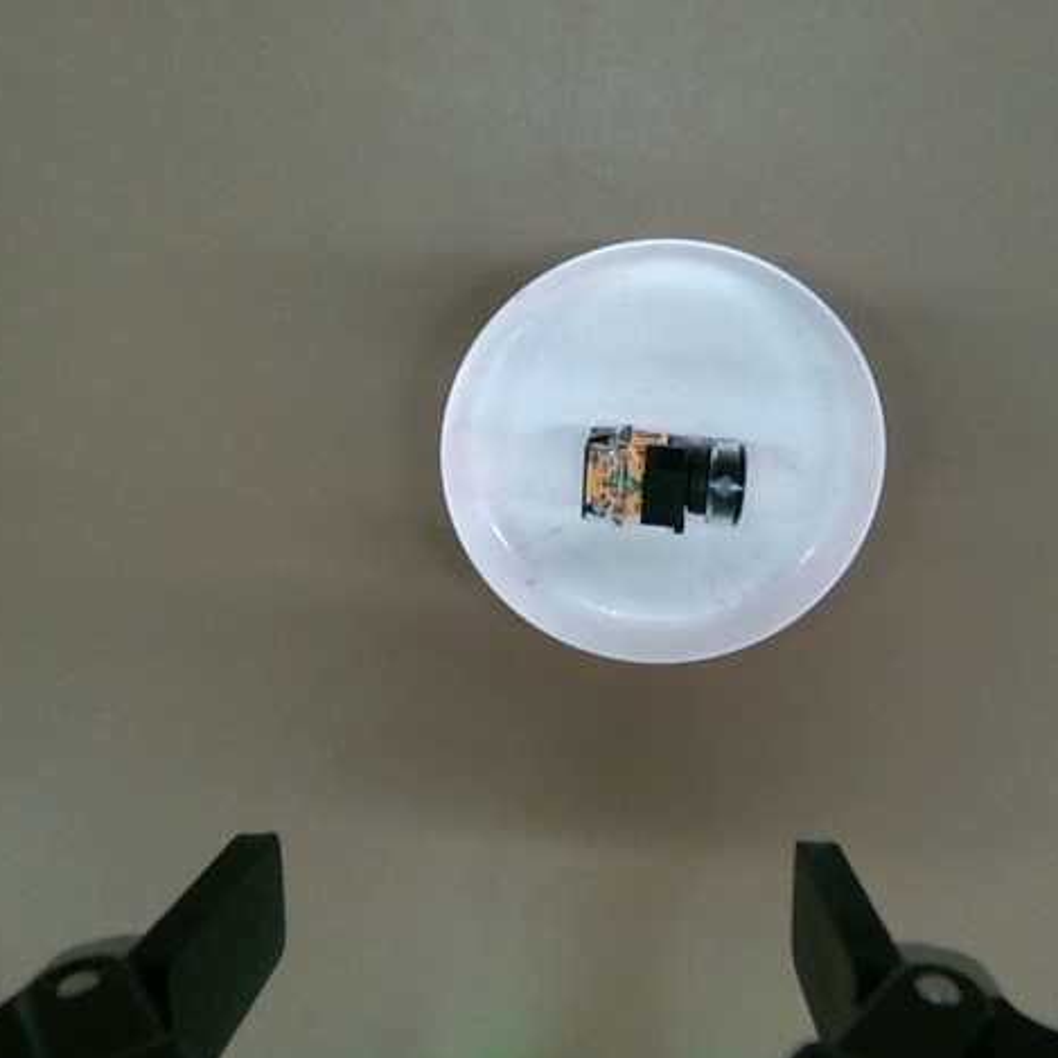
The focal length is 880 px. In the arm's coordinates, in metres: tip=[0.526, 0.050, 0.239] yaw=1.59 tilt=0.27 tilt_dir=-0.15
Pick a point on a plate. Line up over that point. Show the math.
Plate: at (553, 596)
Going straight down, the gripper lands at: (595, 500)
Offset right in the picture: about -0.021 m
Offset up in the picture: about -0.055 m
Picture right, in the arm's axes = (cos(yaw), sin(yaw)) = (cos(1.59), sin(1.59)) = (-0.019, 1.000)
Picture up, in the arm's axes = (-sin(yaw), cos(yaw)) = (-1.000, -0.019)
Move = offset right * picture right + offset up * picture up = -0.021 * (-0.019, 1.000) + (-0.055) * (-1.000, -0.019) = (0.055, -0.020) m
Target = tip + move = (0.526, 0.050) + (0.055, -0.020) = (0.581, 0.030) m
Length of the move = sqrt(0.055^2 + (-0.020)^2) = 0.059 m
Lined up to begin with (within 0.02 m)? 0.059 >= 0.02, so no
